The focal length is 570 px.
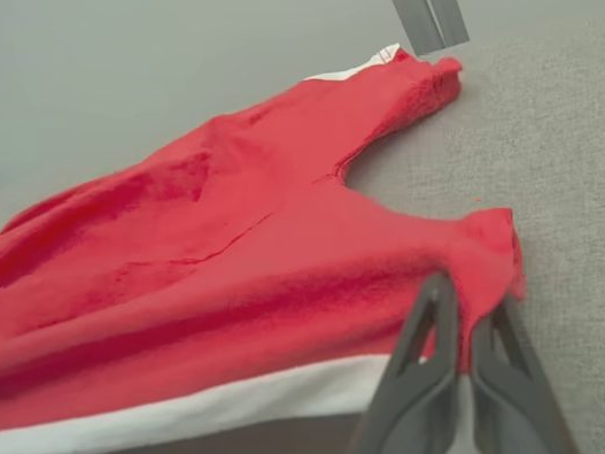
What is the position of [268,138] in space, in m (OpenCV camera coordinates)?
(-0.018, -0.050, 0.342)

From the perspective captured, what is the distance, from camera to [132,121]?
3.216 feet

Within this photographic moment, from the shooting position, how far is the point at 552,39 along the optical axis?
1.094ft

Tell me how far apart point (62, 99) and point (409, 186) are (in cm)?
84.9

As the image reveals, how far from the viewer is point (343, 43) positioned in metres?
0.76

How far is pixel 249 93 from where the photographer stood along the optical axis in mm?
863

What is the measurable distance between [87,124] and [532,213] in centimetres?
91.9

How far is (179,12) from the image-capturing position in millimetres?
816

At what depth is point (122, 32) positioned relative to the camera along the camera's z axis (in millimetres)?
870

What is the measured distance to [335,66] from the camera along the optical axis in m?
0.79

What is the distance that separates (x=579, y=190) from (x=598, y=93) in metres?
0.08

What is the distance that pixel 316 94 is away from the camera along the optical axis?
0.37 meters

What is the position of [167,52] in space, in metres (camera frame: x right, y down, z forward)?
(-0.182, -0.243, 0.869)

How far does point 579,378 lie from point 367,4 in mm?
638

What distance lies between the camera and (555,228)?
21.0 cm

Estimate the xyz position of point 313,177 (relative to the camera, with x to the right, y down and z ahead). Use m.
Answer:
(0.007, -0.024, 0.291)
